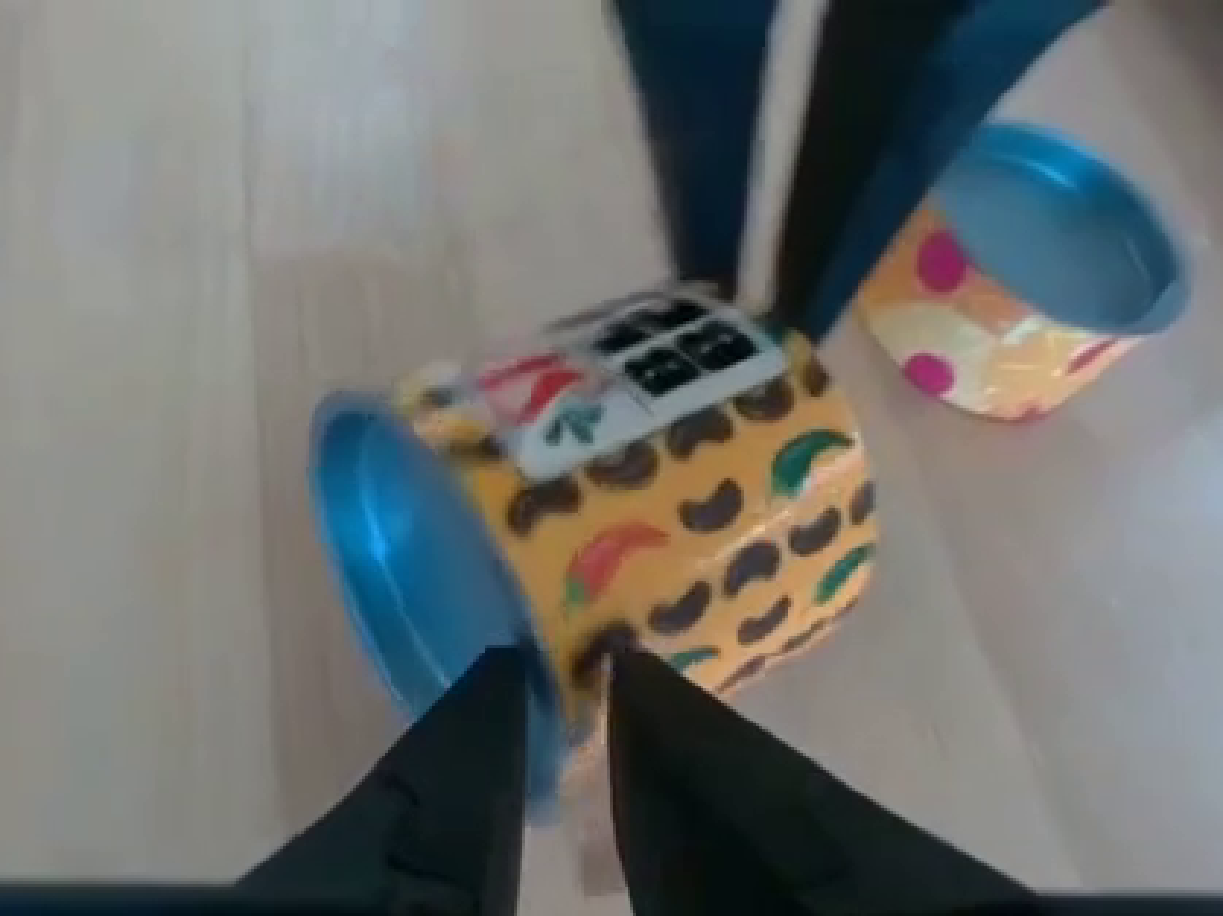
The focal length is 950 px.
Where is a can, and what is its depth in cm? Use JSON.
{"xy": [1025, 281], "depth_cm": 20.3}
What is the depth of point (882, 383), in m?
0.220
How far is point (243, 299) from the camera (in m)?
0.191
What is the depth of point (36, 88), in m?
0.205
